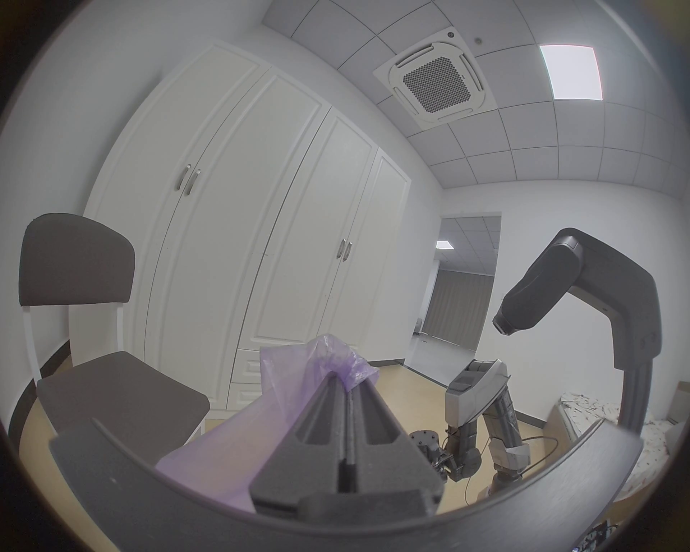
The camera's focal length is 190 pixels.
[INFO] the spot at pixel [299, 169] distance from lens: 78.9 cm
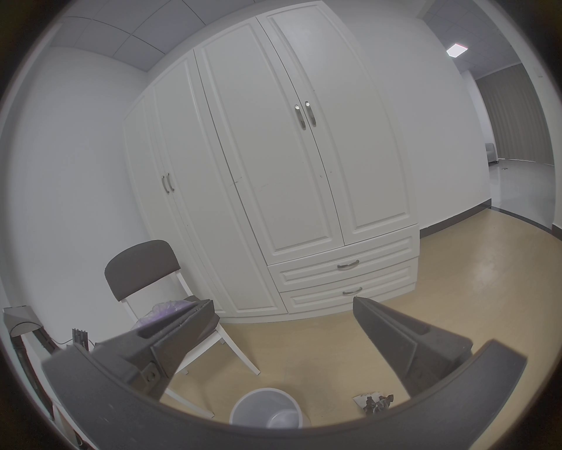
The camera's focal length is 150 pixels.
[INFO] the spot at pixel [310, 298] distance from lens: 79.9 cm
